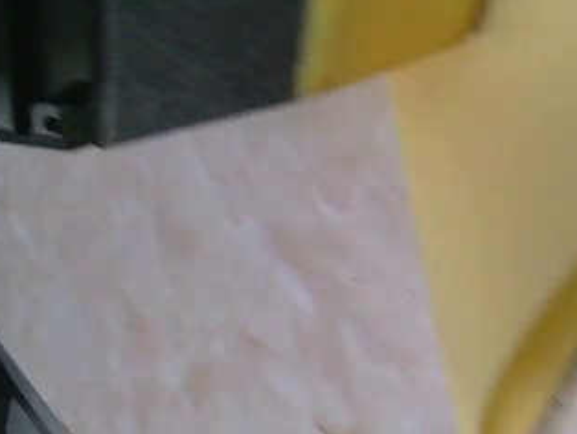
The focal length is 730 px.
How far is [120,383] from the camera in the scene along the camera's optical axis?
240 millimetres

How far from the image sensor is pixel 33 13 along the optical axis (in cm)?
12.4

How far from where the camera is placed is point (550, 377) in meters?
0.125

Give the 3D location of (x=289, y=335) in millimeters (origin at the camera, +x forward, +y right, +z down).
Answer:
(178, 0, 30)

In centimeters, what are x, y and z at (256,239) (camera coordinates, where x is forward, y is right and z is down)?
(18.6, -0.8, 0.6)

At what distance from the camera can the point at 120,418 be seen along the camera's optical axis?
0.793 ft

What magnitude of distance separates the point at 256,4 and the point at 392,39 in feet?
0.079

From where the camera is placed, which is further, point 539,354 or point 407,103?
point 407,103

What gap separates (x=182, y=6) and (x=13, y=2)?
0.096 ft

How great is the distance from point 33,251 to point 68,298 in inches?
1.24

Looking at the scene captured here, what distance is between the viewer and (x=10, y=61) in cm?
12.3

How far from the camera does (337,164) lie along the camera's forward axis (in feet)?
0.538

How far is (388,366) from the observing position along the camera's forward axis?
6.10 inches

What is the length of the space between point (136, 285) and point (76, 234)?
0.041 metres

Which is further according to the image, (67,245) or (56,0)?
(67,245)

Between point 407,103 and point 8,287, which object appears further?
point 8,287

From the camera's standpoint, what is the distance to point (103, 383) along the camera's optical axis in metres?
0.249

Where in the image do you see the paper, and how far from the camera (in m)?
[548, 201], 0.126 m
